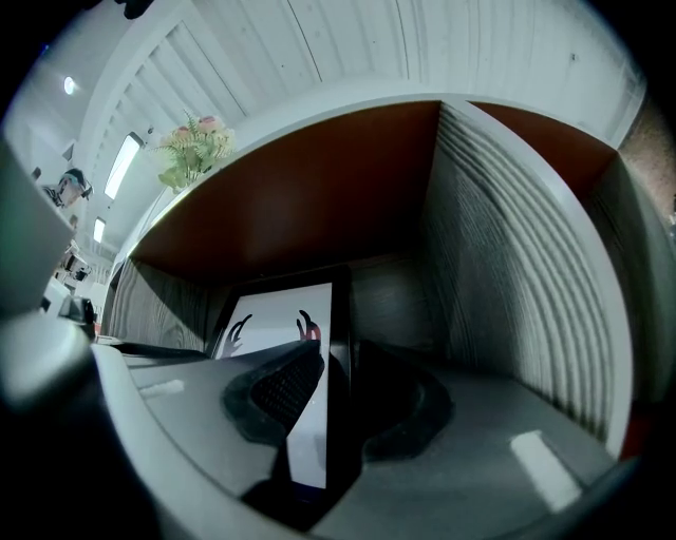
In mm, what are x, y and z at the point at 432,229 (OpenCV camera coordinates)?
(61, -23, 94)

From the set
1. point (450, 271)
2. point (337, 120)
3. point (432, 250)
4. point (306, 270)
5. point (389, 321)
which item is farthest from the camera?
point (306, 270)

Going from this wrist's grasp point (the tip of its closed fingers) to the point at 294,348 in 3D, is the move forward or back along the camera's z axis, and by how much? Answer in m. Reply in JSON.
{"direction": "back", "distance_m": 0.025}

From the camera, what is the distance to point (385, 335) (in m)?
0.130

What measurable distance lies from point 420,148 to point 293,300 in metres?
0.149

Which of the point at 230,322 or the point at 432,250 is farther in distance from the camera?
the point at 230,322

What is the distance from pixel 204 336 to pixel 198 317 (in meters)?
0.030

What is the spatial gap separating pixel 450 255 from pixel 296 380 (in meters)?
0.105

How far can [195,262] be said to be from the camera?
0.136 meters

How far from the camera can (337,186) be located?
0.082 meters

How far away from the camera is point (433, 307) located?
0.375ft

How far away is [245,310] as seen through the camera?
0.155 meters

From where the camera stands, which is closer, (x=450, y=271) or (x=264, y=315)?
(x=450, y=271)

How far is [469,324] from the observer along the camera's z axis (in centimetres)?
6.3

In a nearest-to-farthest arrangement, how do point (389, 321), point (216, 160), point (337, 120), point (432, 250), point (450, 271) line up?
point (337, 120) < point (450, 271) < point (432, 250) < point (389, 321) < point (216, 160)

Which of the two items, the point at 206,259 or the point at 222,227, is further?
the point at 206,259

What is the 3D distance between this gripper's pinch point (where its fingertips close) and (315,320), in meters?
0.025

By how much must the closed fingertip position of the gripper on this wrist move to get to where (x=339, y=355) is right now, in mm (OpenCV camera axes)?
(8, 19, 9)

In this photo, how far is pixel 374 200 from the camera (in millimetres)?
94

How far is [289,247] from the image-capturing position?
5.31 inches

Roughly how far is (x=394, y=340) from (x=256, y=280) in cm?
17.1

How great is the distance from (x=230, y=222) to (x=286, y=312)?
0.294ft

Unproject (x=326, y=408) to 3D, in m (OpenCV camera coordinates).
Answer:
(-0.008, 0.100, 0.089)

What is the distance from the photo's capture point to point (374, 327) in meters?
0.136

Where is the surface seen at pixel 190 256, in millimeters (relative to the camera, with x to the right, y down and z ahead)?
(-147, -8, 125)

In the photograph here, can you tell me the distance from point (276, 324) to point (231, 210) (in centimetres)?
10.1

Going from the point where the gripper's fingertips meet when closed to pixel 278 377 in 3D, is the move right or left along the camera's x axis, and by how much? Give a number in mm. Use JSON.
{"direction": "left", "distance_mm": 18}
